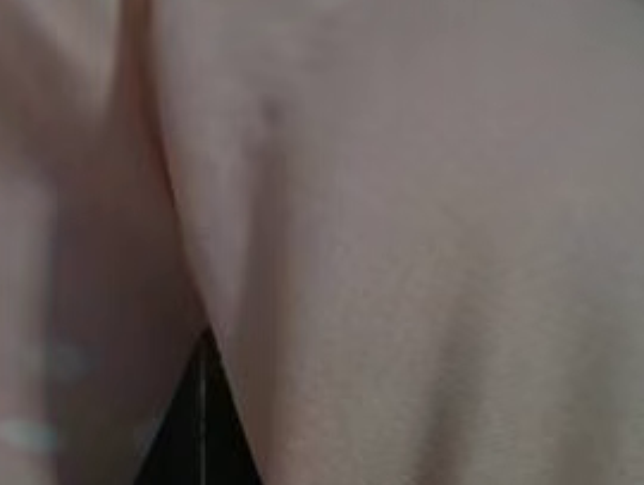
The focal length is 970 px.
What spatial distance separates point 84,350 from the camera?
0.347 ft

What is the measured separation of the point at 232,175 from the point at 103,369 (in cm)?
2.8

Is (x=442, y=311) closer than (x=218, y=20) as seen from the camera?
Yes

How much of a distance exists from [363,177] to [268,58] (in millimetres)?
24

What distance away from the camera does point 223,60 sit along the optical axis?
4.13 inches

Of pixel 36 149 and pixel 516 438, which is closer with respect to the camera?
pixel 516 438

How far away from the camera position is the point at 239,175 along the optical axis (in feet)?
0.31

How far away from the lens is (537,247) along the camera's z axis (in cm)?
8.6

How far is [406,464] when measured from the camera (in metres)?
0.08

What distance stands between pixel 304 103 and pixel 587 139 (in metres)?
0.03

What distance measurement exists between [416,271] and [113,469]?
3.9 centimetres

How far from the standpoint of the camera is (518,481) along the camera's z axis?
7.7 centimetres

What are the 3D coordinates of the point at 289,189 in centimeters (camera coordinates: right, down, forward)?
(-0.3, -0.5, 8.8)

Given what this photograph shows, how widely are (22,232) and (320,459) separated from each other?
53mm

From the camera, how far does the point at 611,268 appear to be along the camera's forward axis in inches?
3.40

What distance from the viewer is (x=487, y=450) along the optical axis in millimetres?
77

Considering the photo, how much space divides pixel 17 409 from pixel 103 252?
0.02 m

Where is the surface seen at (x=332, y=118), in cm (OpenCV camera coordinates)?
(0.1, -1.2, 9.4)

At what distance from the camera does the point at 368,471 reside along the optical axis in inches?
2.95

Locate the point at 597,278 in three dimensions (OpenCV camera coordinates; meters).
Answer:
(0.023, 0.003, 0.086)
